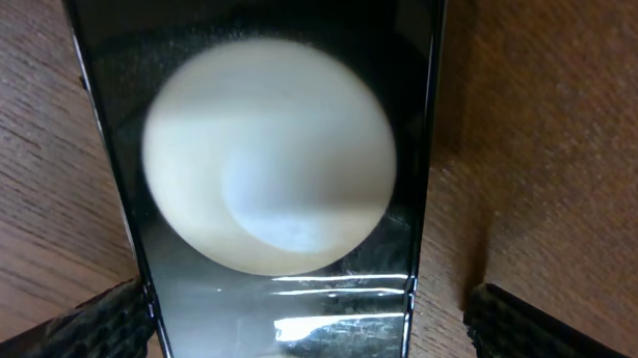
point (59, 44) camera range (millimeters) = 73
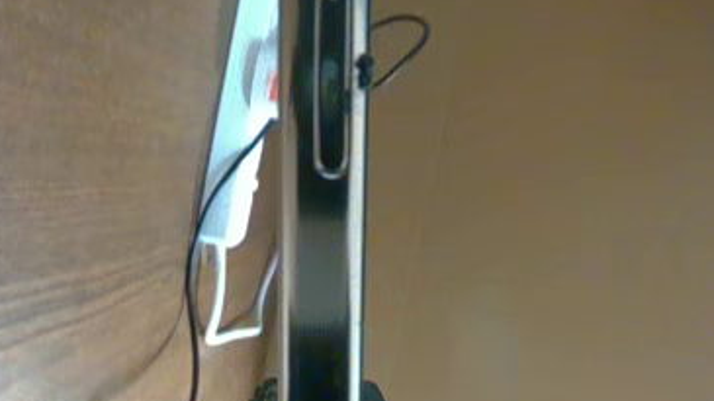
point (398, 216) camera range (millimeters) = 854
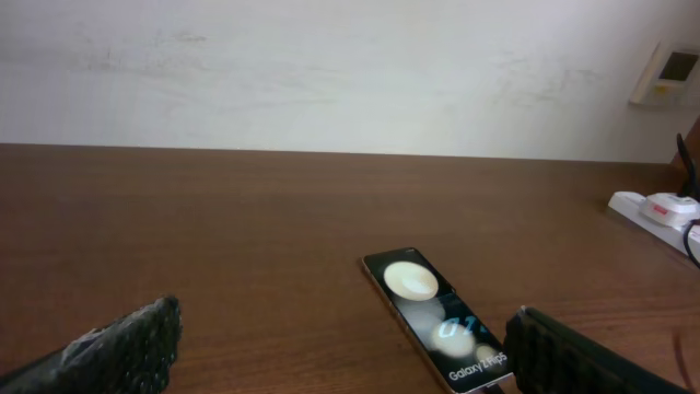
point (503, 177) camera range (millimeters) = 655
